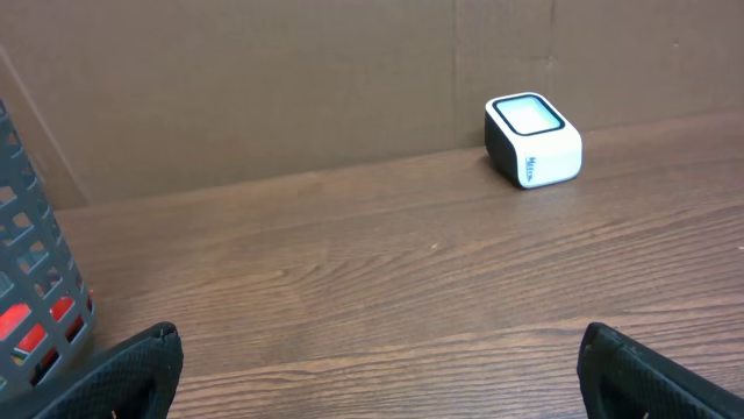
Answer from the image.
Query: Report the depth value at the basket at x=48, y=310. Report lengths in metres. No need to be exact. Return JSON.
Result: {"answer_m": 0.26}
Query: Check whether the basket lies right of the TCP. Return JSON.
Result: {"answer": false}
